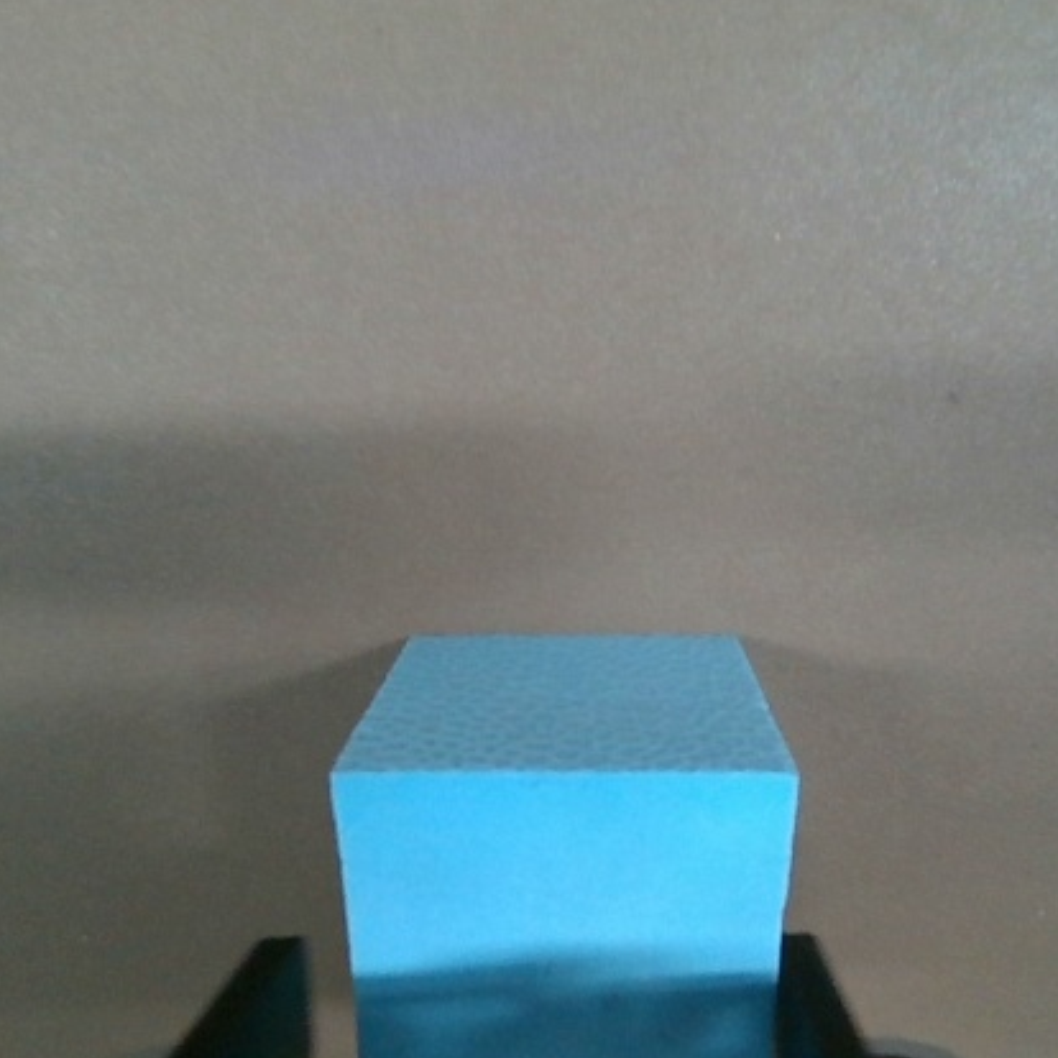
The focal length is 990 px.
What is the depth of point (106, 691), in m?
0.179
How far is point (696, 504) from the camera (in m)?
0.173
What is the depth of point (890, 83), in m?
0.156
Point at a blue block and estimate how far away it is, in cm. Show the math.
Pixel: (566, 811)
Edge pixels: (346, 900), (783, 900)
Size in the image = 783 - 346 = 437 px
Physical size ≈ 5.5 cm
Depth = focal length * physical size / size in the image = 990 * 5.5 / 437 = 12.5 cm
